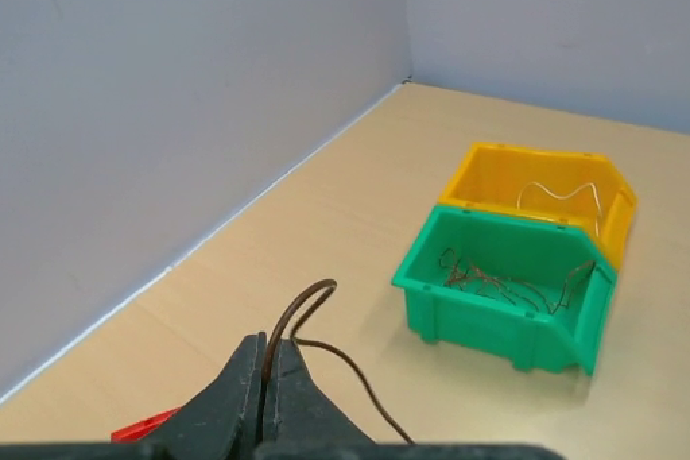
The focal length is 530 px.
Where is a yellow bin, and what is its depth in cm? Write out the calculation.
Pixel: (568, 188)
Edges: (465, 158), (631, 221)
Apparent span = √((631 − 465)² + (221 − 158)²) = 178 px
Actual span ≈ 18.0 cm
Distance = focal length × actual span / apparent span = 530 × 18.0 / 178 = 53.6 cm
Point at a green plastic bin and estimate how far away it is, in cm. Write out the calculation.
Pixel: (553, 258)
Edges: (402, 263), (607, 313)
Apparent span = √((607 − 402)² + (313 − 263)²) = 211 px
Actual span ≈ 18.7 cm
Distance = focal length × actual span / apparent span = 530 × 18.7 / 211 = 47.0 cm
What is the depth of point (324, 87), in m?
0.783
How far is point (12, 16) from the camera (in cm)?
45.9
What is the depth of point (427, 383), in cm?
49.7
